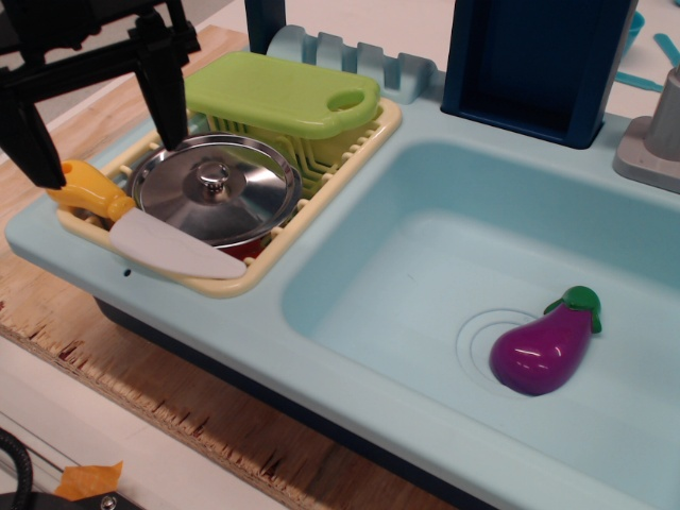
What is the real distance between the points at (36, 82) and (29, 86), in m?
0.003
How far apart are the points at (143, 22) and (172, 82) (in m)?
0.025
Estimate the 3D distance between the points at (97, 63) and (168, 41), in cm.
3.0
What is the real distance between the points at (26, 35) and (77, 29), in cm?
1.8
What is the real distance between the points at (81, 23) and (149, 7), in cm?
2.6
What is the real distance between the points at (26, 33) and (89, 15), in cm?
2.3
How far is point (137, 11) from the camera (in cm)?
25.0
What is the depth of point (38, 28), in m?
0.236
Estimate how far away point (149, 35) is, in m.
0.261
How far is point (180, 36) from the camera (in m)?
0.267
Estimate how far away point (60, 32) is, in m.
0.240
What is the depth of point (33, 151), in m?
0.265
